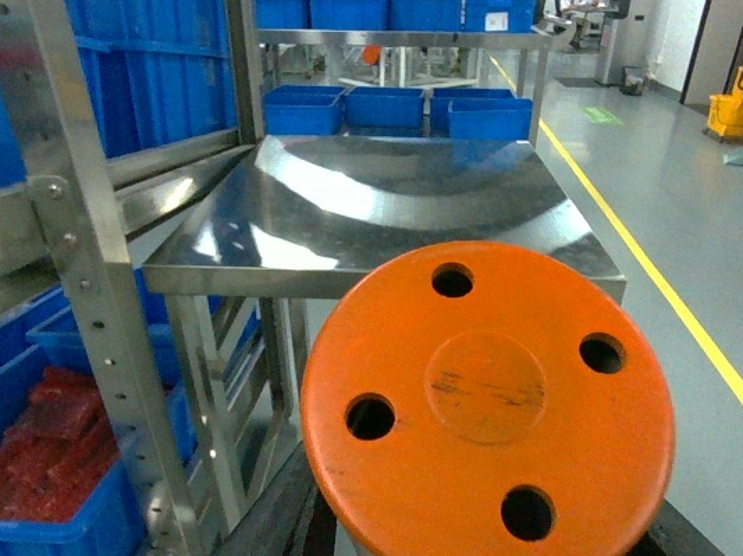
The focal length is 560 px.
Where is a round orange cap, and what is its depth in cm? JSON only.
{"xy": [489, 409], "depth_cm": 6.5}
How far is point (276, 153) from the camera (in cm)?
103.7
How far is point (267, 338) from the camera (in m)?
1.354
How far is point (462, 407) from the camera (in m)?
0.065
